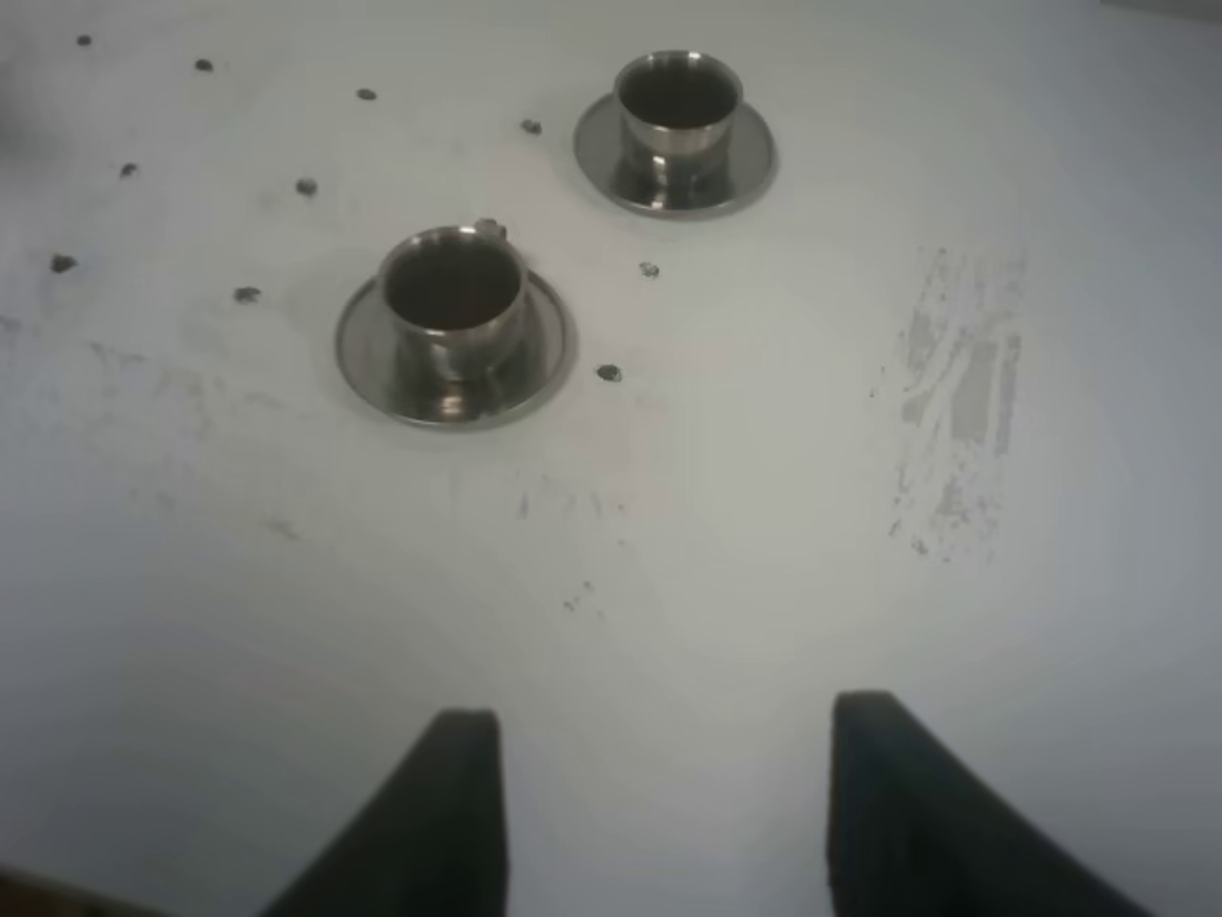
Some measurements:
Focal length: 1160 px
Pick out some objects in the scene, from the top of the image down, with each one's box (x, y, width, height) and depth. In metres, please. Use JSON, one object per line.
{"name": "metal cup", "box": [615, 50, 128, 139], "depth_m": 0.539}
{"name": "metal saucer", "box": [575, 94, 202, 124], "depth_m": 0.550}
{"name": "metal cup", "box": [376, 220, 153, 162], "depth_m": 0.469}
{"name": "metal saucer", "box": [336, 273, 237, 155], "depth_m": 0.469}

